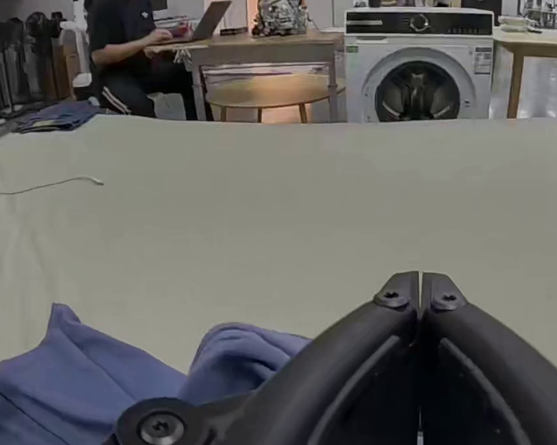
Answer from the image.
For this image, determine the depth of the spot at pixel (383, 162).
[A] 36 cm [B] 71 cm
[B] 71 cm
What depth does the camera see the spot at pixel (385, 56) at?
[A] 286 cm [B] 126 cm [C] 190 cm [D] 430 cm
[B] 126 cm
Let me know whether the spot at pixel (262, 38) is farther from the camera than 60 cm.
[A] No [B] Yes
[B] Yes
Along the viewing direction, how far away is the spot at pixel (183, 233)?
[A] 107 cm [B] 59 cm
[B] 59 cm
What's the distance from my viewpoint to the spot at pixel (169, 369)?
[A] 18 cm [B] 4 cm [C] 9 cm [D] 38 cm
[D] 38 cm
How far back from the lens is the spot at pixel (206, 315)?
[A] 10 cm [B] 5 cm [C] 44 cm [D] 21 cm
[C] 44 cm
